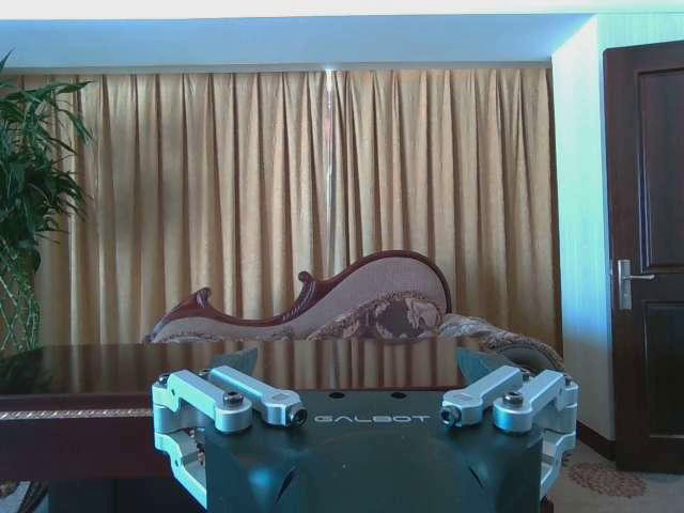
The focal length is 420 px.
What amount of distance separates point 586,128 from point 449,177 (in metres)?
0.896

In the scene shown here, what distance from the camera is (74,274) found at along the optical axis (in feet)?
9.213

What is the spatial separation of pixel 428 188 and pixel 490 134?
22.62 inches

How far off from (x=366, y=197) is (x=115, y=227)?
173.0cm

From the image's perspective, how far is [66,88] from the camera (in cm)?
228.6

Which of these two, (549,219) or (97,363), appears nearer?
(97,363)

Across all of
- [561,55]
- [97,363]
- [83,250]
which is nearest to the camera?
[97,363]

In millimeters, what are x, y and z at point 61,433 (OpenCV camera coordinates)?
(-475, 299, 712)

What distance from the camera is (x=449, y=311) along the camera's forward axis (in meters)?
2.338

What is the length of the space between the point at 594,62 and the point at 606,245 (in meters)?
0.941

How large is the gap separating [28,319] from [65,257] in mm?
737

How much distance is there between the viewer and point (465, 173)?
2919mm

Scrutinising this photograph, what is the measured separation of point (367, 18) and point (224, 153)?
51.02 inches

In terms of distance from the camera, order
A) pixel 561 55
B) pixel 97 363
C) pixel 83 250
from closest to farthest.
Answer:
pixel 97 363
pixel 561 55
pixel 83 250

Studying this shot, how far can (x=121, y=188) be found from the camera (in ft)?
9.341

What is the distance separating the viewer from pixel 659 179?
6.358 ft

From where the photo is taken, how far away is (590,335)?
2.208 m

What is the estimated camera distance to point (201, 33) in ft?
7.278

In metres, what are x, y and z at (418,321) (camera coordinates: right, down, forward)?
(0.394, 0.301, 2.038)

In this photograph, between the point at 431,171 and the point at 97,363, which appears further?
the point at 431,171

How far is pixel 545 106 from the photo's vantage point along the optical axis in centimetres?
291.4

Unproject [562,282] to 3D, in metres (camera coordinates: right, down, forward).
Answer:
(1.337, 0.138, 2.471)

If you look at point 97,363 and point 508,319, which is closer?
point 97,363
